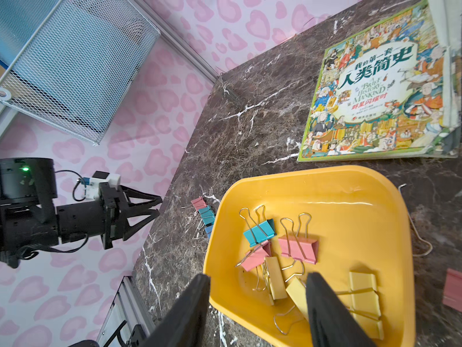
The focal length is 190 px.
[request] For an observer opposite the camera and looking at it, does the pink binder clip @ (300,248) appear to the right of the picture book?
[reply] Yes
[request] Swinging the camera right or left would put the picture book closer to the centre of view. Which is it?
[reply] Right
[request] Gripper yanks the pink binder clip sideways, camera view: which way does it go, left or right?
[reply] Left
